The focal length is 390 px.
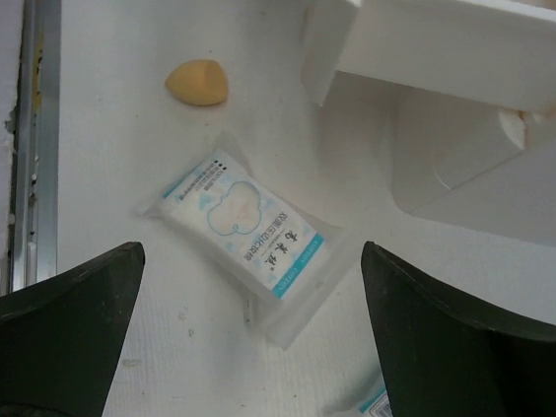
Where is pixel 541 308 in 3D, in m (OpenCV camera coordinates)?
(0.253, 0.096, 0.373)

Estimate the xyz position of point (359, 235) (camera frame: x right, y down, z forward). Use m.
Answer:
(0.076, 0.025, 0.364)

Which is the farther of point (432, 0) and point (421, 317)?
point (432, 0)

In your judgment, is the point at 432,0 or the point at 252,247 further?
the point at 252,247

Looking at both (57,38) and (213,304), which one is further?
(57,38)

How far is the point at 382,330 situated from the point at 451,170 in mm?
206

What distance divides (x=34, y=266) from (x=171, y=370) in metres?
0.143

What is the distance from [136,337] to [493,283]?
0.329m

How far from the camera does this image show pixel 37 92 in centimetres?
35.3

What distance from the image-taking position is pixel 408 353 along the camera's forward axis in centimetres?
10.3

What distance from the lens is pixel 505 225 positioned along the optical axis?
35.8cm

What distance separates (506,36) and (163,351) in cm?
30.7

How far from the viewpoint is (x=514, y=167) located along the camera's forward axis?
0.257 m

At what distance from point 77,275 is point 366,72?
0.179 m

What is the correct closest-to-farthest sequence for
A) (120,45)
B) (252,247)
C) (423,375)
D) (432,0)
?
1. (423,375)
2. (432,0)
3. (252,247)
4. (120,45)

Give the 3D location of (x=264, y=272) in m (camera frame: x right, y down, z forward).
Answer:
(-0.011, 0.050, 0.301)

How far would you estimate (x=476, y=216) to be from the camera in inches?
13.75

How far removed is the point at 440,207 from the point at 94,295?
12.20 inches

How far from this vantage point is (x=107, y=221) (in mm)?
330

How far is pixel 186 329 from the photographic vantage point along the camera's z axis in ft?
1.041

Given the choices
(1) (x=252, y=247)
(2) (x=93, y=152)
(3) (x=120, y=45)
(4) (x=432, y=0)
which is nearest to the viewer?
(4) (x=432, y=0)

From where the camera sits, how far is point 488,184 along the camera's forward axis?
0.287 metres

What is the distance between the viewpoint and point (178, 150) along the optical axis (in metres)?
0.357
